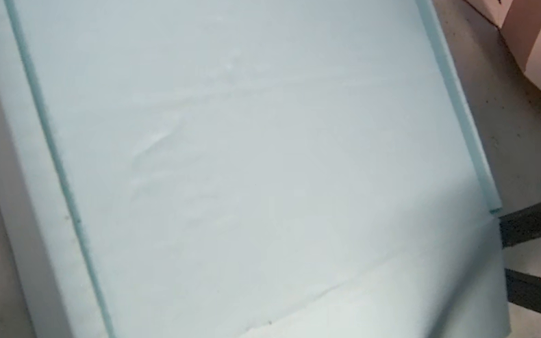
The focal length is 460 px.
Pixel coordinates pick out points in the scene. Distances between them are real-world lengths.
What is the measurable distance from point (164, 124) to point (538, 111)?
0.956 feet

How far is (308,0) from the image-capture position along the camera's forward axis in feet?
0.488

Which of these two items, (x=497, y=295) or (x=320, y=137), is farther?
(x=497, y=295)

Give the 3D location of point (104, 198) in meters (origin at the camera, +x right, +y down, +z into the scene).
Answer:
(-0.034, 0.006, 0.088)

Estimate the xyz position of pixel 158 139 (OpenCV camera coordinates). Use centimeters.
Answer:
(-2.6, -0.6, 10.1)

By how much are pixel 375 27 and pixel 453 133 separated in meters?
0.044

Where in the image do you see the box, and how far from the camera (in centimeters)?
(248, 120), 12.0 centimeters

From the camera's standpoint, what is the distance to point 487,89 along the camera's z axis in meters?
0.295

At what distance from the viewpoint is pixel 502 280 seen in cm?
17.9

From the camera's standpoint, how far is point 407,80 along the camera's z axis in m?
0.169

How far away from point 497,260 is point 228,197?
0.376 ft

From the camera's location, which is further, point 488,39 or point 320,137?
point 488,39

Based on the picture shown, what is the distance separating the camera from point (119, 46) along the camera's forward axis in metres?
0.101

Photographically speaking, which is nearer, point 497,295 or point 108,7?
point 108,7

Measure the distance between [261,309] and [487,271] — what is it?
0.330ft

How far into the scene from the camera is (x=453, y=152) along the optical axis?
0.572ft

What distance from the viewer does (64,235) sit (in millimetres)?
81

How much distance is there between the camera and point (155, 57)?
4.21 inches
